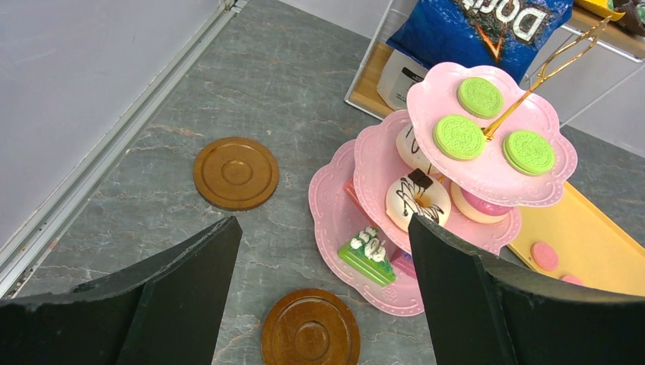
Q1. If someone blew on the pink donut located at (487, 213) from the side facing away from the middle of the photo, which way would it drift in the image, left or right?
A1. Left

Q2. Relative to the pink donut, is steering to the right a move toward or away from it?
A2. Toward

